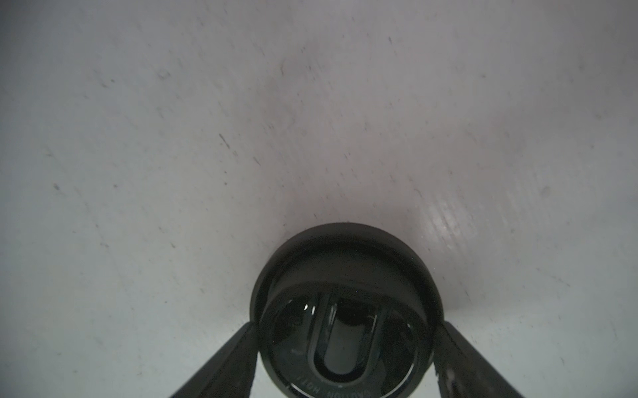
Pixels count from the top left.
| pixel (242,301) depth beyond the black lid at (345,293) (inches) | 1.2 |
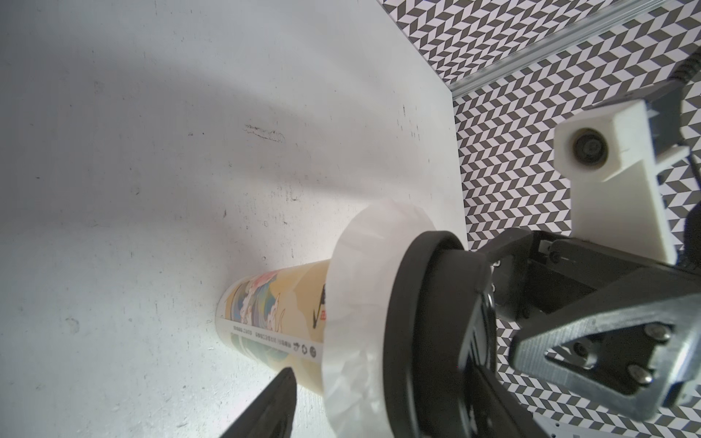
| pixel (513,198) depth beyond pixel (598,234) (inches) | 21.9 |
